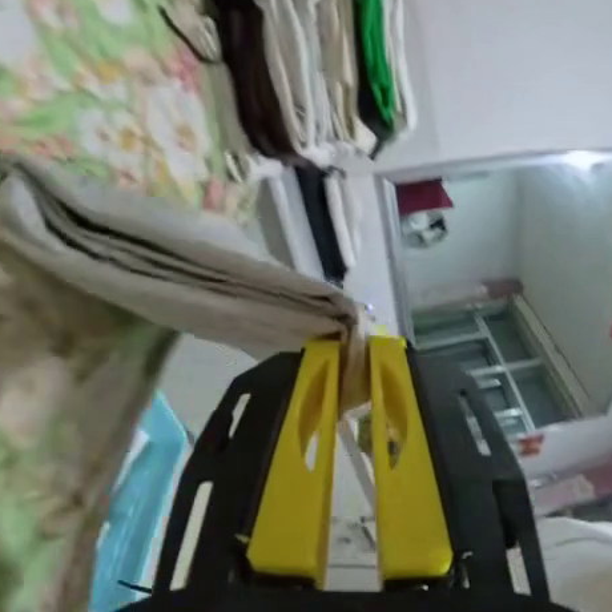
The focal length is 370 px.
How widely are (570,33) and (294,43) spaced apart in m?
1.291

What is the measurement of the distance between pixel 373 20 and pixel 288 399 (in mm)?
555

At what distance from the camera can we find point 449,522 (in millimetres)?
61

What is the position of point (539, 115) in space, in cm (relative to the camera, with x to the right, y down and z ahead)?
(87.2, -77.2, 117.4)

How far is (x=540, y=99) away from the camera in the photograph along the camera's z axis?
44.86 inches

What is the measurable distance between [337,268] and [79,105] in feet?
3.891

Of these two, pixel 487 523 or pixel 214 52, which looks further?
pixel 214 52

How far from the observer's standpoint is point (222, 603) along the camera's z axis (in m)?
0.047

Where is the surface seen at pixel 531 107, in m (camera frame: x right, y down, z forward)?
(0.832, -0.795, 1.167)

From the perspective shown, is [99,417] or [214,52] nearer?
[99,417]

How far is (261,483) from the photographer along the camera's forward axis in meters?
0.074

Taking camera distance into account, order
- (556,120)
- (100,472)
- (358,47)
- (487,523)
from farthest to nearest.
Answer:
(556,120) > (358,47) > (100,472) > (487,523)

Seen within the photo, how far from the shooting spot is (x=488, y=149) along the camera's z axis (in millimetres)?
1302

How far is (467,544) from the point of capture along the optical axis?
0.056m

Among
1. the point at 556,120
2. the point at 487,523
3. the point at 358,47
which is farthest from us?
the point at 556,120

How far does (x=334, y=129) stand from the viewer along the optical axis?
50.7 cm

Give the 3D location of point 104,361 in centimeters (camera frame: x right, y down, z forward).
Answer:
(-13.8, 3.4, 23.6)

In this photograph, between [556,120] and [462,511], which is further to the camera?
[556,120]

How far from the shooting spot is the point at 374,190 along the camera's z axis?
58.85 inches

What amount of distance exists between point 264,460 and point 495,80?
61.75 inches

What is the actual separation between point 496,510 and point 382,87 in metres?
0.541

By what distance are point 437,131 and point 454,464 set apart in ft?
4.969

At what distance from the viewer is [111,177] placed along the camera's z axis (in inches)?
10.15
